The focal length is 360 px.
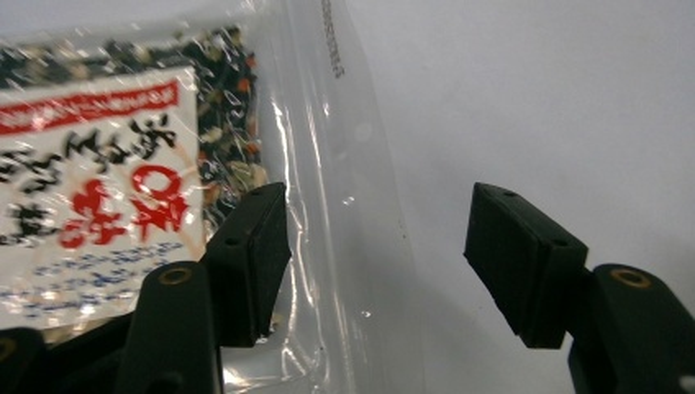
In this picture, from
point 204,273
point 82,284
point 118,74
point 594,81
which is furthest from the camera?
point 594,81

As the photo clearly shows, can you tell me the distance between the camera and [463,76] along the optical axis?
172 mm

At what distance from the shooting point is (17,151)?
135 millimetres

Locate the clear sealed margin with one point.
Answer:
[345,204]

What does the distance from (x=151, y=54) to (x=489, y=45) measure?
15.8 centimetres

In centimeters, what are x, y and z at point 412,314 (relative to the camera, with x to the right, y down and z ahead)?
(2.6, 4.7, 14.2)

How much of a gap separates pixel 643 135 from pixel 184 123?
0.664ft

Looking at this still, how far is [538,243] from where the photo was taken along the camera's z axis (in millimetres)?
72

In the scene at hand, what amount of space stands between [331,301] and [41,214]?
0.11 meters

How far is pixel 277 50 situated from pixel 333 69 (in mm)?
30

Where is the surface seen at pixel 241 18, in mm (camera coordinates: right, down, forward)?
(-54, -92, 183)

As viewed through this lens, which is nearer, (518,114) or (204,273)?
(204,273)

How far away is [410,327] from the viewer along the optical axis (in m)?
0.14

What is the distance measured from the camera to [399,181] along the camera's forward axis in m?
0.16

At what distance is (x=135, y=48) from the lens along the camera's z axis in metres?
0.15

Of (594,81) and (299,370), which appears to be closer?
(299,370)

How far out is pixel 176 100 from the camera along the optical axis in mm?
144

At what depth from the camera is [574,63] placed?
6.84 inches
